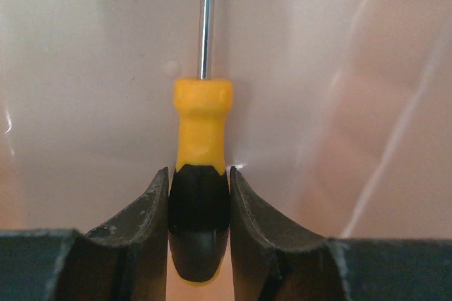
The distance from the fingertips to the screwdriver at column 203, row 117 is 0.036 meters.
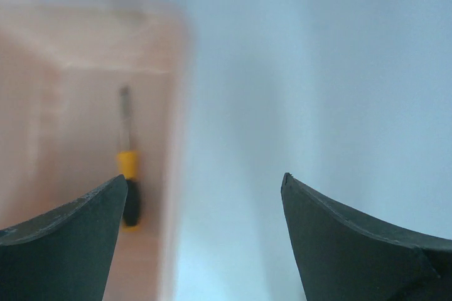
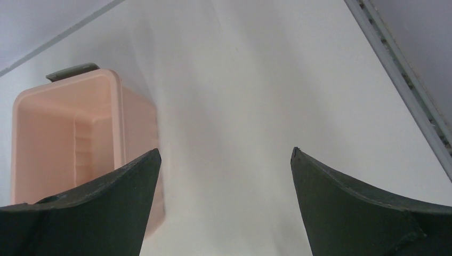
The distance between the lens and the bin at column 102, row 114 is 0.498 meters.
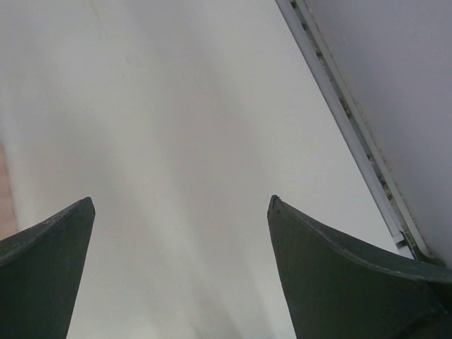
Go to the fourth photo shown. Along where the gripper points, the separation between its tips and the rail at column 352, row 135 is 0.212 meters.
